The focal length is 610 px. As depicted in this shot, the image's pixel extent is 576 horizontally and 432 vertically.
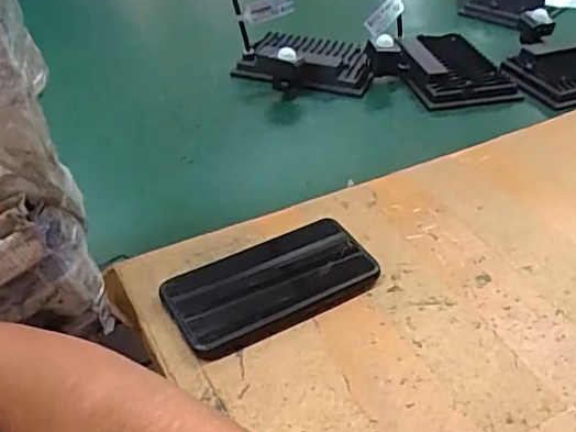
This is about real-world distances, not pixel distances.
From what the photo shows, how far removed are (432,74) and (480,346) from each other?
45.6cm

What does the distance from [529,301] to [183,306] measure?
261 millimetres

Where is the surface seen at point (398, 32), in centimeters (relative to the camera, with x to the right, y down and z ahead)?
(16.6, -27.4, 90.9)

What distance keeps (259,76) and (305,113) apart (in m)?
0.114

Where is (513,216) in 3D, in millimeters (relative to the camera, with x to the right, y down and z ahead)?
(202, 0, 538)

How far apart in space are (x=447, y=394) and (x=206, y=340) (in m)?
0.167

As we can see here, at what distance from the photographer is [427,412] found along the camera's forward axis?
388 millimetres

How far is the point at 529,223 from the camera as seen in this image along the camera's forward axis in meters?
0.530

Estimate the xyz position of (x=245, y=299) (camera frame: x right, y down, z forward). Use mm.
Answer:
(-31, 62, 452)

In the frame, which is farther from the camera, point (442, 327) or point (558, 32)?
point (558, 32)

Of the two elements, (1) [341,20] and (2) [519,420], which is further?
(1) [341,20]

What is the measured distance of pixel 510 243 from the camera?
515 mm

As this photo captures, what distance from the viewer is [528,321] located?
1.466ft

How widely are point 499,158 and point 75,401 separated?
18.59 inches

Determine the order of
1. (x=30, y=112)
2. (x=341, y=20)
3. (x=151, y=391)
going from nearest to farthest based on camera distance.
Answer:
(x=151, y=391)
(x=30, y=112)
(x=341, y=20)

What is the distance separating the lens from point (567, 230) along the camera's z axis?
523 millimetres

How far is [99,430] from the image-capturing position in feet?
0.964

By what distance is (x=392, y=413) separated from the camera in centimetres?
38.7

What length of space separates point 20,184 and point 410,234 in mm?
306

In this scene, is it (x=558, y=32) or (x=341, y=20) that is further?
(x=341, y=20)

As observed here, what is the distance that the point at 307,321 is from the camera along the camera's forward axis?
0.448 metres

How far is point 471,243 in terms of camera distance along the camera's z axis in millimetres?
513

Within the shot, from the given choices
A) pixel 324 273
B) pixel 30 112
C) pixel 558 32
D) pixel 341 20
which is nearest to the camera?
pixel 30 112
